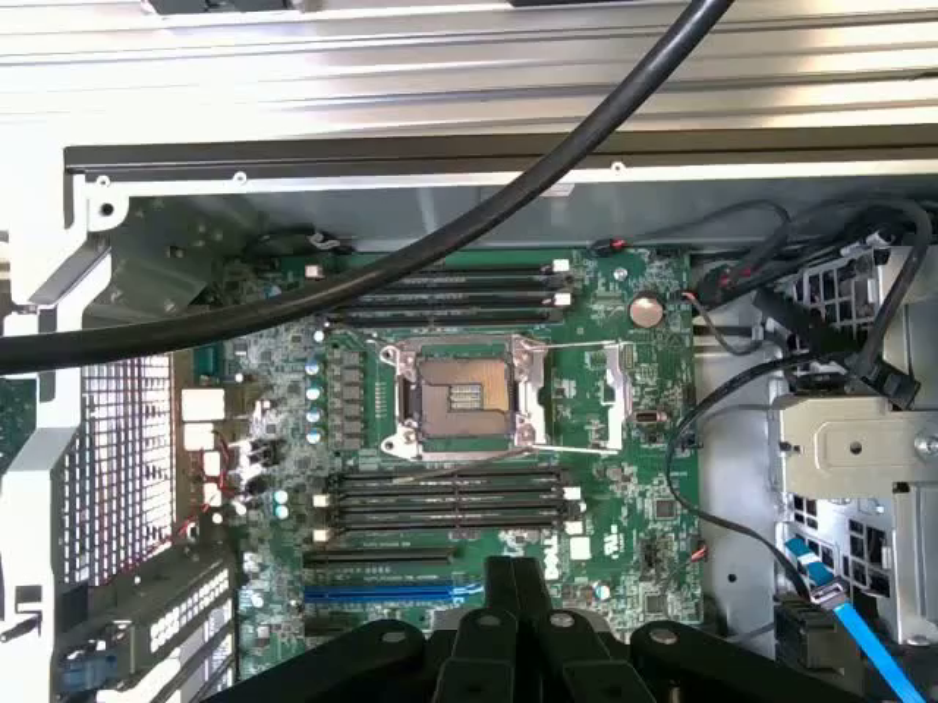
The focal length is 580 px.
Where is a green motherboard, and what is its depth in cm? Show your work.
Pixel: (471, 413)
Endpoints: (267, 472), (668, 432)
Size in the image = √((668 − 267)² + (472 − 432)²) = 403 px
Physical size ≈ 24.9 cm
Distance = focal length × physical size ÷ size in the image = 580 × 24.9 ÷ 403 = 35.8 cm
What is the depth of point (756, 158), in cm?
20.7
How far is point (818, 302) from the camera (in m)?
0.332
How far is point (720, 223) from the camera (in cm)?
28.7
